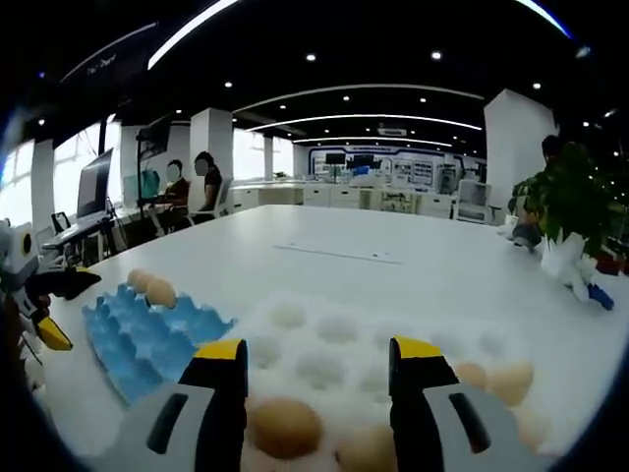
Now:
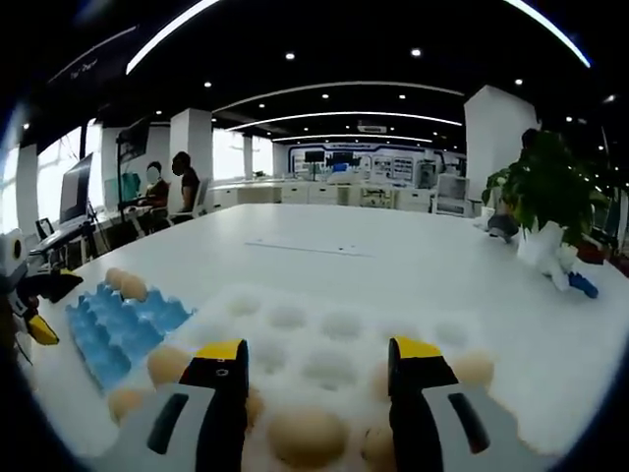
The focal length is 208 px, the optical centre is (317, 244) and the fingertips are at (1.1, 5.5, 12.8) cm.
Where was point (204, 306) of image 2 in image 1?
[247, 316]
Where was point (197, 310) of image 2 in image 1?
[237, 320]
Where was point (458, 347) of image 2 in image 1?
[493, 356]
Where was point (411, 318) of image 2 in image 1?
[439, 325]
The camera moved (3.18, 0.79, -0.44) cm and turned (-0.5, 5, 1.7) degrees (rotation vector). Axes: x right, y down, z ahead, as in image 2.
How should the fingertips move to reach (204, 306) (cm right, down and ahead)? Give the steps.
In image 1: (247, 316)
Lens distortion: too large to triangulate
Depth: about 19.7 cm
Right of the camera: about -12.4 cm
Down from the camera: about 6.8 cm
From the fingertips = (right, down, depth) - fingertips = (-12.4, 6.8, 19.7) - (1.1, 5.5, 12.8) = (-13.5, 1.3, 6.9) cm
If I closed now, would that point be between the fingertips? no
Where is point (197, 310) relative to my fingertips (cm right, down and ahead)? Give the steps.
In image 1: (237, 320)
Lens distortion: too large to triangulate
Depth: about 18.9 cm
Right of the camera: about -13.0 cm
Down from the camera: about 7.1 cm
From the fingertips = (right, down, depth) - fingertips = (-13.0, 7.1, 18.9) - (1.1, 5.5, 12.8) = (-14.1, 1.6, 6.1) cm
If I closed now, would that point be between the fingertips? no
